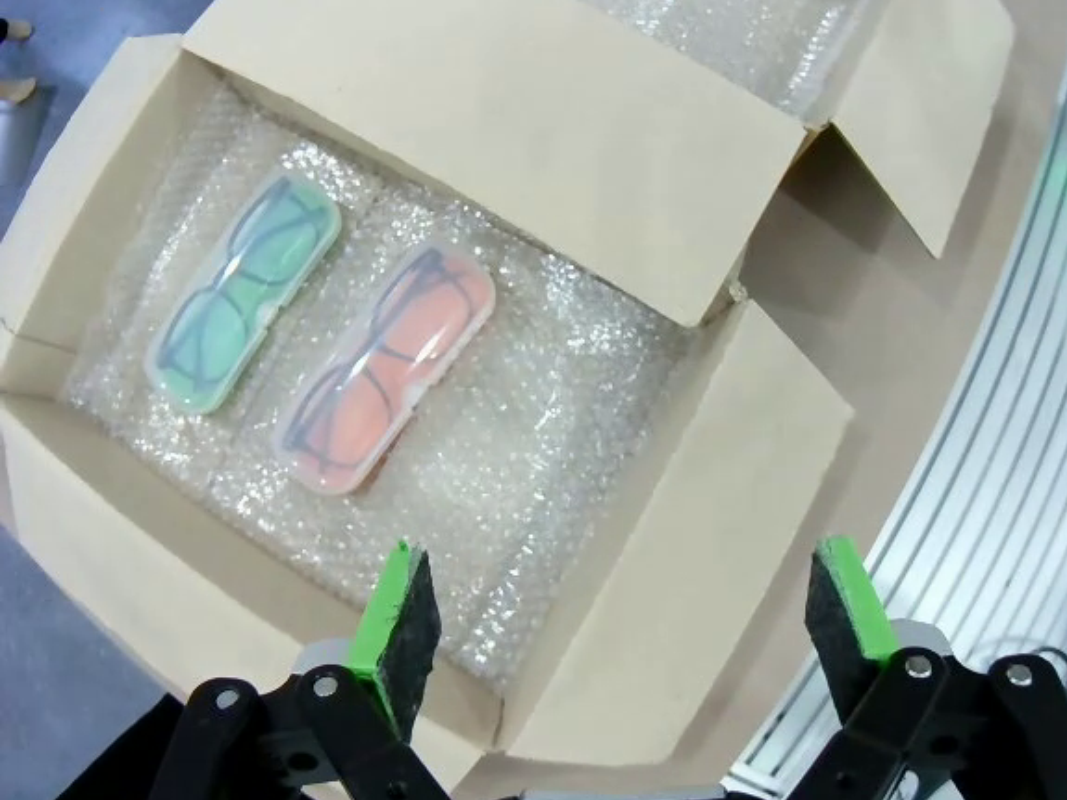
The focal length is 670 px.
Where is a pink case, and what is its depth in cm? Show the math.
Location: (392, 374)
Opposite edges: (299, 480), (470, 258)
Apparent span = √((470 − 299)² + (480 − 258)²) = 280 px
Physical span ≈ 17.3 cm
Depth = focal length × physical span / apparent span = 670 × 17.3 / 280 = 41.4 cm
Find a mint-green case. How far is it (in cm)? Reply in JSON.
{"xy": [244, 296], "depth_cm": 39.3}
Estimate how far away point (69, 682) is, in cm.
112.2
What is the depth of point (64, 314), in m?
0.37
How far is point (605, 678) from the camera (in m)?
0.31
